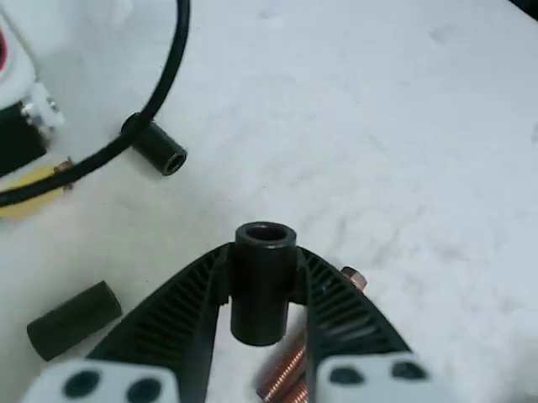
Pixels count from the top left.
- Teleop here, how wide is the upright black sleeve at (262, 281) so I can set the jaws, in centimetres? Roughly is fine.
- 2 centimetres
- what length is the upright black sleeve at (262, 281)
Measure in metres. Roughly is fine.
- 0.04 metres
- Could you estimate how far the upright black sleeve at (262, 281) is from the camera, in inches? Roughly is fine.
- 5 inches
